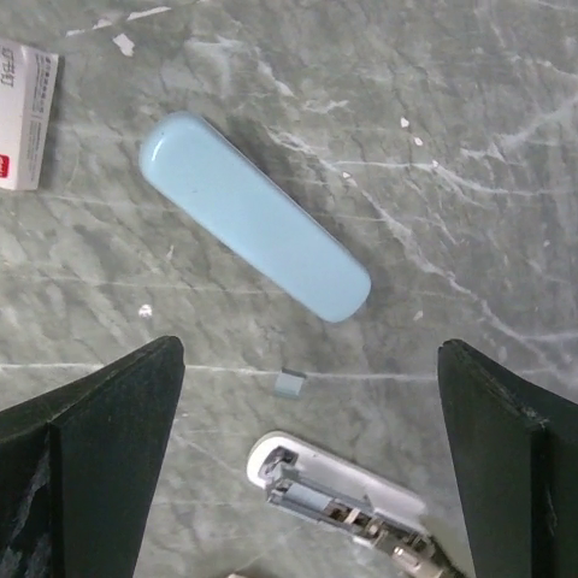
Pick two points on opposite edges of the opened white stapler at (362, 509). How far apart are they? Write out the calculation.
True span ≈ 3.3 cm
Edge pixels: (350, 534), (380, 476)
Span in pixels = √((380 - 350)² + (534 - 476)²) = 65 px
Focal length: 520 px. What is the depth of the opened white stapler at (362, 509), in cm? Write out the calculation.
Depth = focal length × true span / span in pixels = 520 × 3.3 / 65 = 26.4 cm
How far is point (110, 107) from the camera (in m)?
0.21
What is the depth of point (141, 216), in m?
0.23
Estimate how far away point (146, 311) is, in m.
0.24
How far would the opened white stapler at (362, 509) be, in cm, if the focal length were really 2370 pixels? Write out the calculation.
Depth = focal length × true span / span in pixels = 2370 × 3.3 / 65 = 120.3 cm
